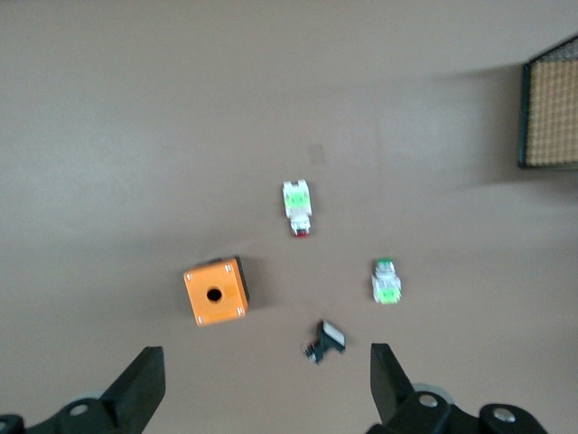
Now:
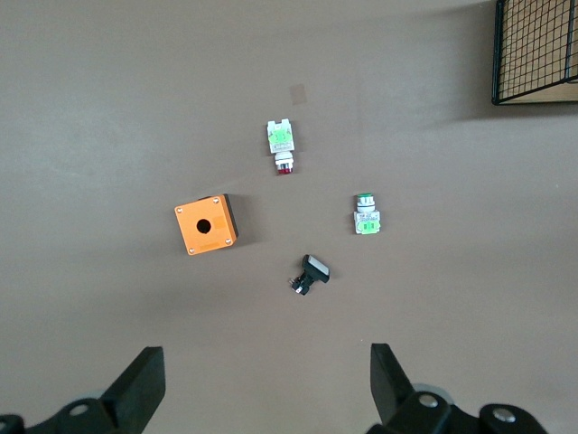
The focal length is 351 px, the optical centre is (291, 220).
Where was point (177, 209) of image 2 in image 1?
[186, 275]
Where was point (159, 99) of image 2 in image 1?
[170, 156]
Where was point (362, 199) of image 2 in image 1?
[381, 265]
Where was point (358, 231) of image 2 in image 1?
[376, 298]
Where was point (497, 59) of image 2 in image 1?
[523, 122]
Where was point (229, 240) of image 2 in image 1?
[241, 310]
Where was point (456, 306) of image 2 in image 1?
[479, 377]
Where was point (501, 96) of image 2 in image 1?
[528, 160]
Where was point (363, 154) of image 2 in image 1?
[383, 217]
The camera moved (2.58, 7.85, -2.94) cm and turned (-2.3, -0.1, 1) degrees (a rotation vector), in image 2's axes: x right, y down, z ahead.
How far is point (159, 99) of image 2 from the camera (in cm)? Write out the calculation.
In image 1: (170, 156)
Lens distortion: small
Without the rotation = (170, 156) rotated by (2.3, 0.1, -1) degrees = (168, 144)
Disparity in y = 144 - 99 = 45 px
Pixels from centre = 144 - 220 = -76 px
Depth = (focal length · move down - pixels from centre · move ahead) / disparity = (351 · 7.85 - (-76) · (-2.94)) / 45 = (2755.35 - 223.44) / 45 = 2531.91 / 45 = 56.3 cm
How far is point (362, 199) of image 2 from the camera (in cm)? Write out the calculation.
In image 1: (381, 265)
Lens distortion: small
Without the rotation = (381, 265) rotated by (2.3, 0.1, -1) degrees = (382, 249)
Disparity in y = 249 - 199 = 50 px
Pixels from centre = 249 - 220 = 29 px
Depth = (focal length · move down - pixels from centre · move ahead) / disparity = (351 · 7.85 - 29 · (-2.94)) / 50 = (2755.35 - (-85.26)) / 50 = 2840.61 / 50 = 56.8 cm
